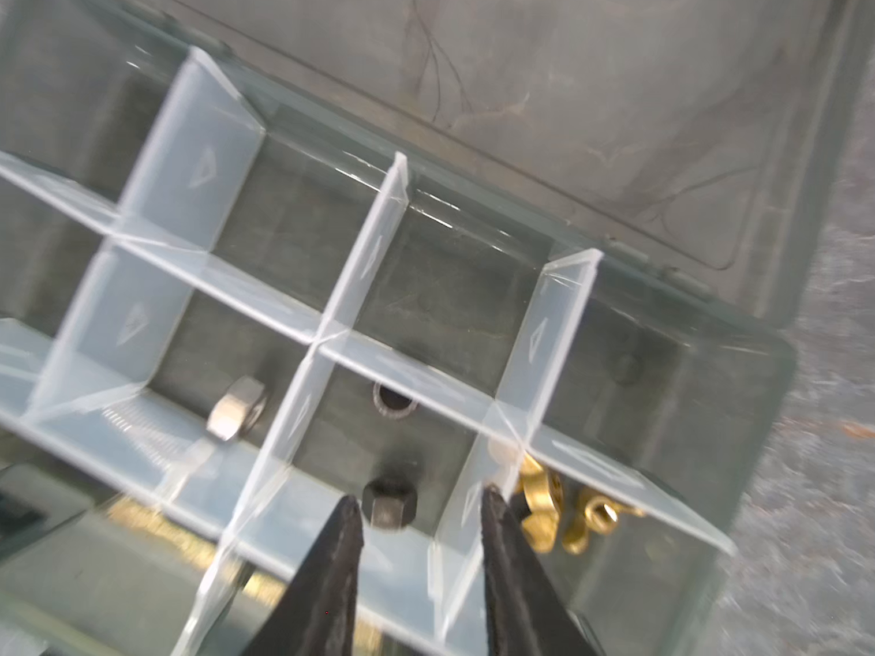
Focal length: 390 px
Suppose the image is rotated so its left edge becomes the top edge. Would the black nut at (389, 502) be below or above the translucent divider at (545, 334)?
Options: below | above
above
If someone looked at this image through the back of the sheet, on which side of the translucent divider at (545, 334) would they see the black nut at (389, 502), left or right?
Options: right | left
right
